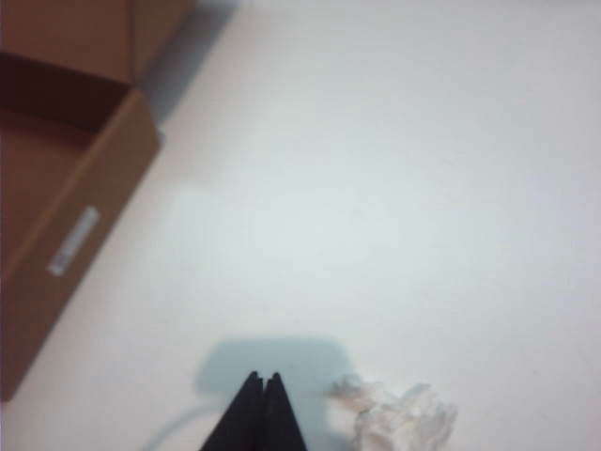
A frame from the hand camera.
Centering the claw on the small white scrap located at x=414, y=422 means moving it 6.8 cm right and 13.9 cm down.
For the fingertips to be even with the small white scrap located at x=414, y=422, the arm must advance 8.7 cm.
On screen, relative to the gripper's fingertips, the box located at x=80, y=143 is higher.
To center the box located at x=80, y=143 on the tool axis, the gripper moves 16.2 cm left and 3.3 cm down.
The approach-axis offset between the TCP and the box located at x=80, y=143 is 23.5 cm.
